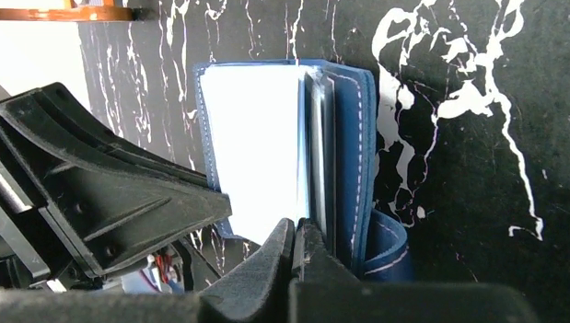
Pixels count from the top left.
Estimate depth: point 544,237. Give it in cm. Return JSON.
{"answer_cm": 11.1}
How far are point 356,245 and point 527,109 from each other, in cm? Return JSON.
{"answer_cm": 7.2}
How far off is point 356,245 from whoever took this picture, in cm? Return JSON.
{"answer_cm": 14.5}
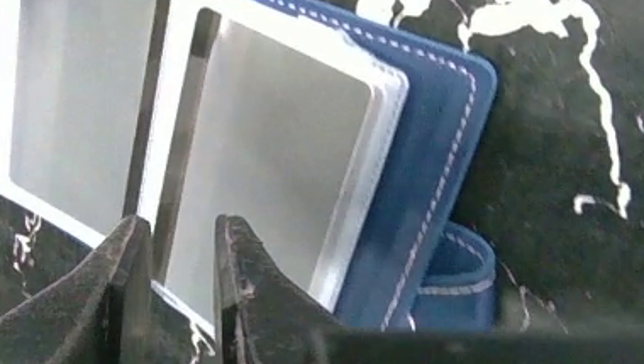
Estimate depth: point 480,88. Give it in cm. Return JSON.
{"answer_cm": 16.6}
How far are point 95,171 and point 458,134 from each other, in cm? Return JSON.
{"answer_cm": 11.1}
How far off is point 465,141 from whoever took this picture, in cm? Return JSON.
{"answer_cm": 17.0}
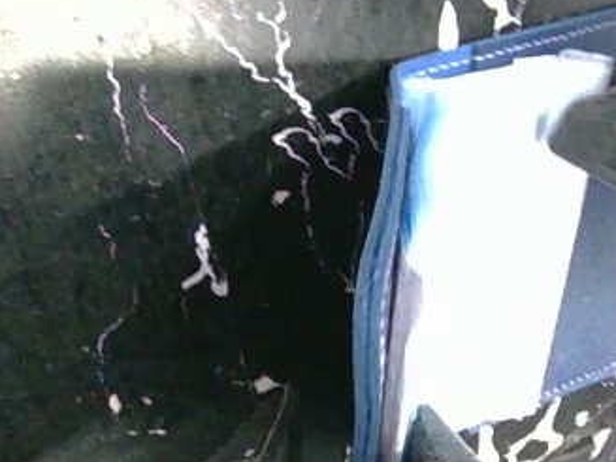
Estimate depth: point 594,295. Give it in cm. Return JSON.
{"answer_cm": 23.6}
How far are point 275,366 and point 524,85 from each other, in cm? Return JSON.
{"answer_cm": 8.3}
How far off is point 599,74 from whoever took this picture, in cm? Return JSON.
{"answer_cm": 18.8}
